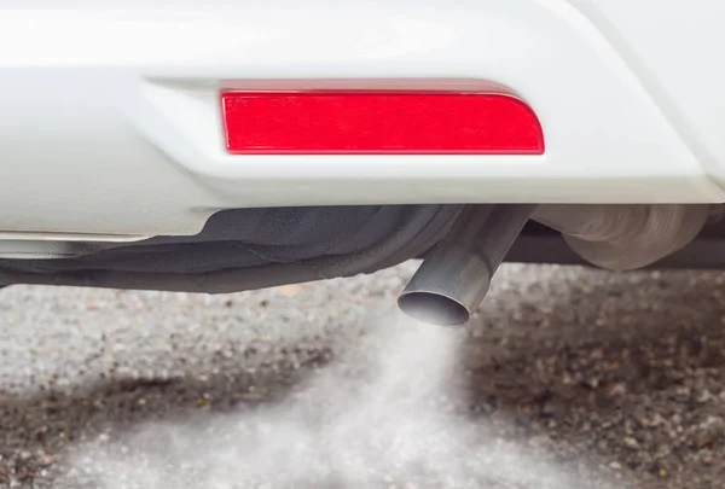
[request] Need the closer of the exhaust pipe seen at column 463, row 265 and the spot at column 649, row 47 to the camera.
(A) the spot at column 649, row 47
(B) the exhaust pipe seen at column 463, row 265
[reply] A
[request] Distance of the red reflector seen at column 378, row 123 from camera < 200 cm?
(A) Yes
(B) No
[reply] A
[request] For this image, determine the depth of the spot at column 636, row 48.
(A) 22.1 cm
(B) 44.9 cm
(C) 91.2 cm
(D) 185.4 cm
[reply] C
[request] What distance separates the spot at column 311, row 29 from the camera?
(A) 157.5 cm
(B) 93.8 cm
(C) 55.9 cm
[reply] B
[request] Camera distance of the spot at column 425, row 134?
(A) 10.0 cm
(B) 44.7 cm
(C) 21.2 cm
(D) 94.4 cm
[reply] D
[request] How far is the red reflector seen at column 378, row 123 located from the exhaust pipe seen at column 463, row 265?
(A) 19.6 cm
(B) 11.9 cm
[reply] A
